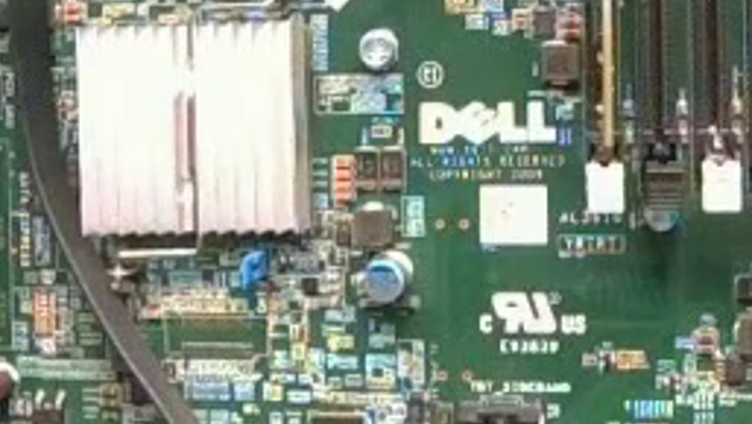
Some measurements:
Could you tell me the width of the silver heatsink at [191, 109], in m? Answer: 0.045 m
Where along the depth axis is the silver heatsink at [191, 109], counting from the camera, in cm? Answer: 22.4 cm
